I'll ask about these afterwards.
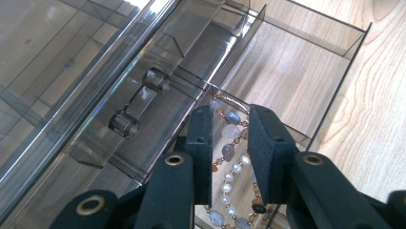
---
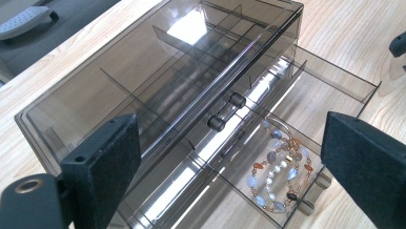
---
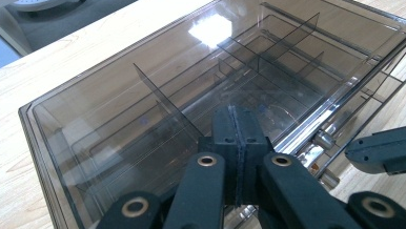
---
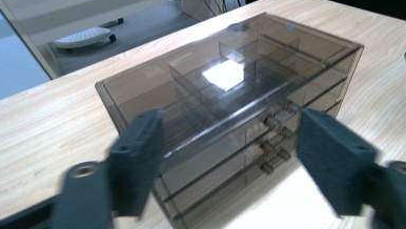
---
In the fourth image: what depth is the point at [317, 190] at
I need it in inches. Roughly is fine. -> 9 in
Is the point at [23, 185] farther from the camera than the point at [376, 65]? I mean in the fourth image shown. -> no
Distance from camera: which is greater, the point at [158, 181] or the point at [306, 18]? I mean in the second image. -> the point at [306, 18]
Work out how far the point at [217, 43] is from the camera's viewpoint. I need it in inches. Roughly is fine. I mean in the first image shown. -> 8 in
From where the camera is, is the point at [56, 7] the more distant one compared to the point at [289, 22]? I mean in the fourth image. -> yes
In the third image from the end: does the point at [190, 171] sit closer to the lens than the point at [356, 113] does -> yes
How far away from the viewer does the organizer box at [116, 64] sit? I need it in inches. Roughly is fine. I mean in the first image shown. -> 4 in
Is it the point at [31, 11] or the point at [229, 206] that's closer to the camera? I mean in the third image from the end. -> the point at [229, 206]
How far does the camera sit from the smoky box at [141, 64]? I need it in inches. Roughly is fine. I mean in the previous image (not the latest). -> 7 in
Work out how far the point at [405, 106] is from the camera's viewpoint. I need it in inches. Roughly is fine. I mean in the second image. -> 9 in
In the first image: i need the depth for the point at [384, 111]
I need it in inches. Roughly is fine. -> 7 in
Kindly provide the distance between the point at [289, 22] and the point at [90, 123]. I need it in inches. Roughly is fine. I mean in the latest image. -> 12 in
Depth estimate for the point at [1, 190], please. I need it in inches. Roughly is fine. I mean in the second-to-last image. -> 9 in
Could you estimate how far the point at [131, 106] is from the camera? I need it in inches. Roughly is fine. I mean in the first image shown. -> 4 in
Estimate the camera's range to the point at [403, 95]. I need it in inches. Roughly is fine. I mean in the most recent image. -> 12 in
